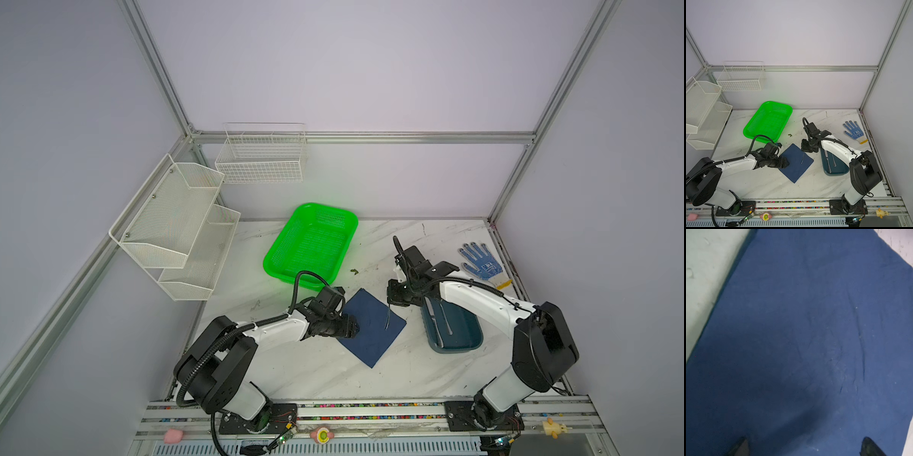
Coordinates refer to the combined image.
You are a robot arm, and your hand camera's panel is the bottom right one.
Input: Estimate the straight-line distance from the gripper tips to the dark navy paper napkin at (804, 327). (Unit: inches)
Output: 2.7
